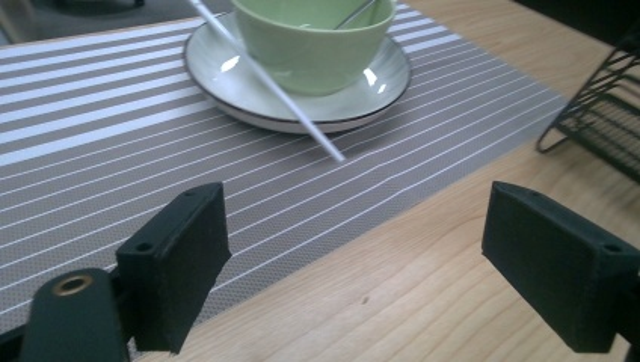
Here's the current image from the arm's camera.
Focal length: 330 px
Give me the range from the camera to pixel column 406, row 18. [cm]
40.2 cm
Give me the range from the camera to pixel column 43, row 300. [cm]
5.4 cm
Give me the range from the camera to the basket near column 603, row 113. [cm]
29.7 cm
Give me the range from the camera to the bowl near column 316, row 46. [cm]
20.7 cm
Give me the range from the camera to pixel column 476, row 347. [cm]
16.0 cm
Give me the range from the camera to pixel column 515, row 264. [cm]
8.5 cm
